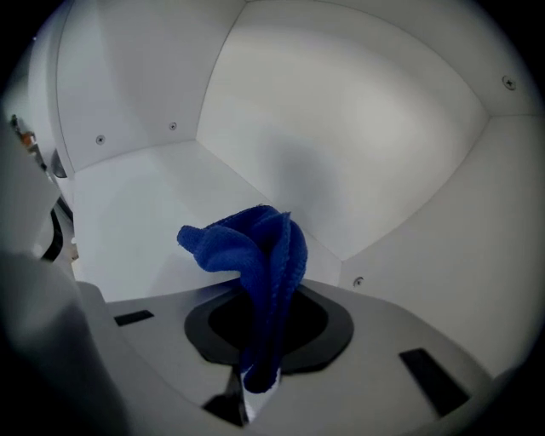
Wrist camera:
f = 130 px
In this photo, of pixel column 172, row 147 and the cloth at column 255, row 252, the one closer to the camera is the cloth at column 255, row 252.
Seen from the camera, pixel column 391, row 220 lies further off than pixel column 249, row 289 by about 5.1cm.
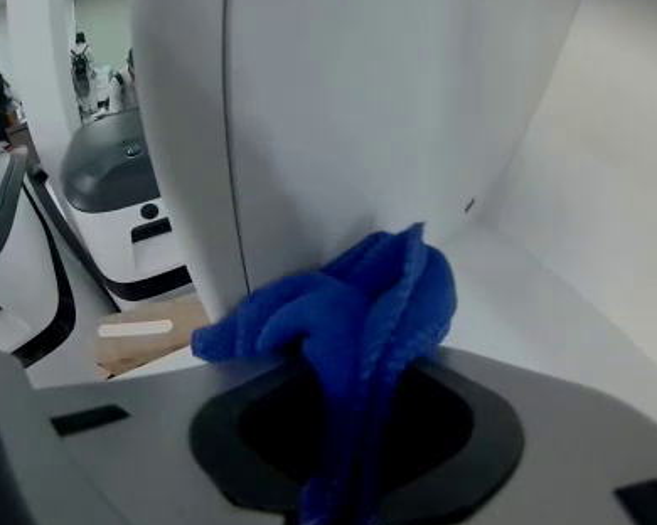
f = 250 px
In this photo, of pixel column 565, row 372 and pixel column 518, row 266, the one closer to the camera is pixel column 565, row 372.
Seen from the camera, pixel column 352, row 142 lies further off than pixel column 342, row 66 by about 2.1cm.
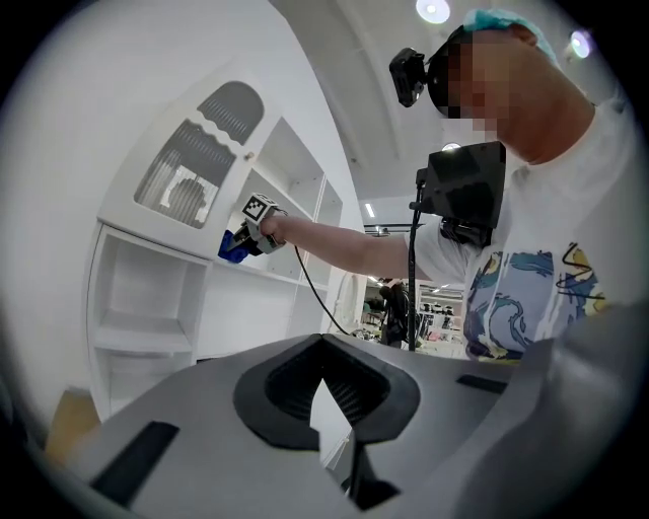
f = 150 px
In this photo, of pixel column 392, row 220 and the cloth at column 236, row 255, the one closer to the camera is the cloth at column 236, row 255.
Seen from the camera, pixel column 401, row 131 lies further off than pixel column 220, row 313 by about 284.1cm.
